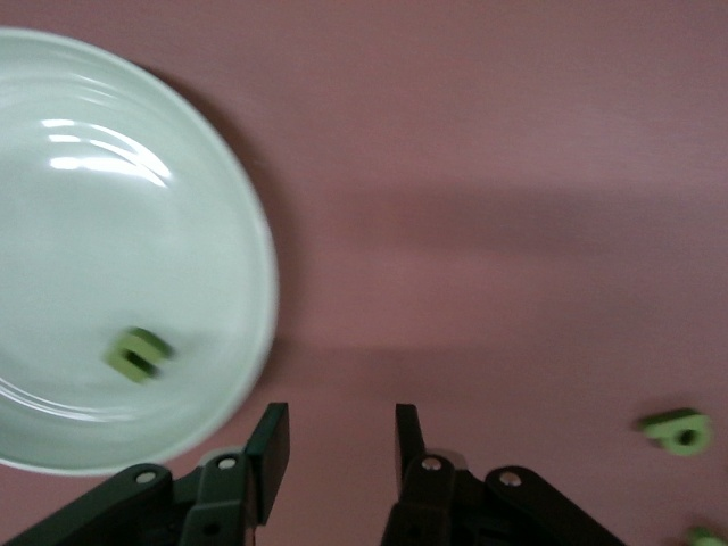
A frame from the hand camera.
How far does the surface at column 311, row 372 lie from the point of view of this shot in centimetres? roughly 23.4 centimetres
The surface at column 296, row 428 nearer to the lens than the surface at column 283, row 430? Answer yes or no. no
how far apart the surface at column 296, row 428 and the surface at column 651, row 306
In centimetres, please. roughly 20.1 centimetres
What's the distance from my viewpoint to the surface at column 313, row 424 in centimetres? roughly 24.2 centimetres
